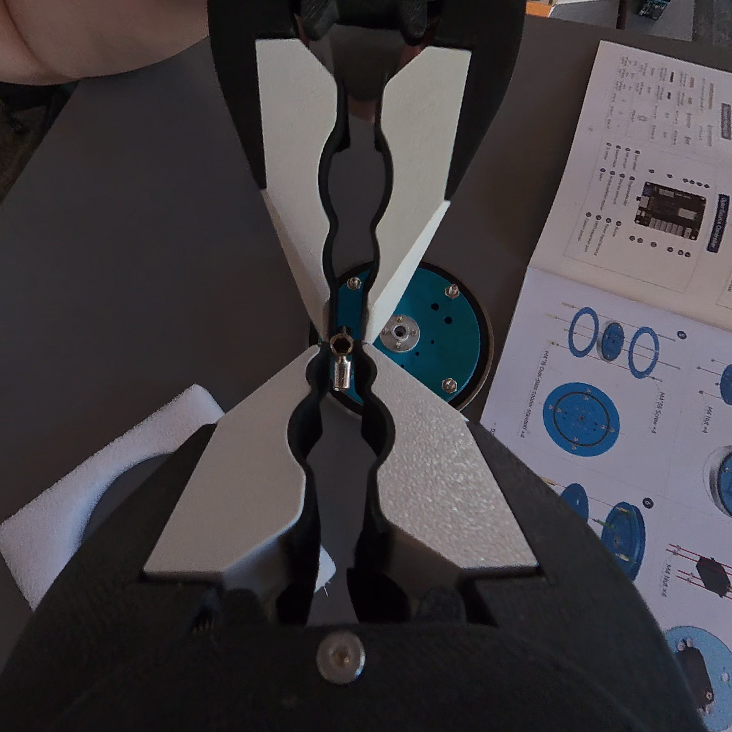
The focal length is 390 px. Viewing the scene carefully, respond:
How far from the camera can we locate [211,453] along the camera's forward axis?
85 millimetres

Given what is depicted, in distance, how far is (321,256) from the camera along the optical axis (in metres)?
0.144

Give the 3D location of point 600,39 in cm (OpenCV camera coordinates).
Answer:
(17.1, -23.9, 30.9)

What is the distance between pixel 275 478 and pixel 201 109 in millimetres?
300

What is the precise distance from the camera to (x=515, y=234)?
0.252 metres

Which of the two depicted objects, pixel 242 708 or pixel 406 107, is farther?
pixel 406 107

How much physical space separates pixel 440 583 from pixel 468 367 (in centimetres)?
14.2

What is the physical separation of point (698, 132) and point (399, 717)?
362 millimetres

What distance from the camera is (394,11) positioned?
12.2 centimetres

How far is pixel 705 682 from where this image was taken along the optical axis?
17.7 centimetres

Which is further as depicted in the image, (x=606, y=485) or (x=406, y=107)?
(x=606, y=485)

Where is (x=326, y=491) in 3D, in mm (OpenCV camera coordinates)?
(-21, 65, 198)

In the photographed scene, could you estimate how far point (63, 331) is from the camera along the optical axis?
0.727 feet

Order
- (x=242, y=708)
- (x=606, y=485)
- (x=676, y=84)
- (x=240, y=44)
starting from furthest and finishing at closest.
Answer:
(x=676, y=84)
(x=606, y=485)
(x=240, y=44)
(x=242, y=708)

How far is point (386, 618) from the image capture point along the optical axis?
0.180m

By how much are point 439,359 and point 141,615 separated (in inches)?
6.40

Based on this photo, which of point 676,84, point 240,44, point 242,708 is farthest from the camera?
point 676,84

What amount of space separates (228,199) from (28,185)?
0.440 ft

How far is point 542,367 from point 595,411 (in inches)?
1.37

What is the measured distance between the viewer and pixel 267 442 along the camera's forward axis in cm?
8.8

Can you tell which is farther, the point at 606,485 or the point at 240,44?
the point at 606,485

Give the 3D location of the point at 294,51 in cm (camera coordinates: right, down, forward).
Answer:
(-2.2, -9.4, 12.2)

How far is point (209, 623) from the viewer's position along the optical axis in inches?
2.29
